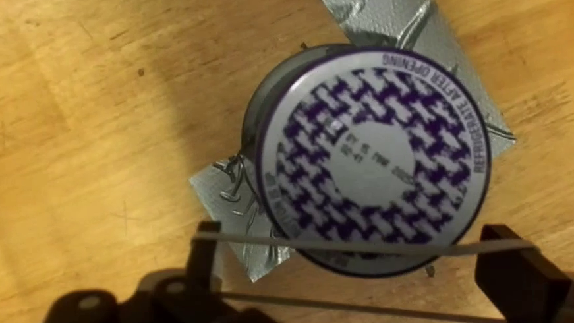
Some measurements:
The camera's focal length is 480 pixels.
<question>Say the depth of point column 312, row 251. Reply in plain English.</question>
<answer>Roughly 16.0 cm.</answer>
<question>Compute the depth of point column 57, row 262 in camera coordinates. Reply in plain English.</question>
<answer>Depth: 28.4 cm.</answer>
<question>Does point column 319, row 180 lie farther from the camera than point column 62, row 24?</question>
<answer>No.</answer>
<question>At what distance from the camera does point column 108, row 274 appear? Reply in plain English.</question>
<answer>28.4 cm from the camera.</answer>
<question>I want to know how far point column 133, row 155 is from the camera. Reply in plain English.</question>
<answer>About 27.5 cm from the camera.</answer>
<question>distance from point column 62, row 24 to point column 476, row 140? Reply in plain English.</question>
<answer>~22.7 cm</answer>
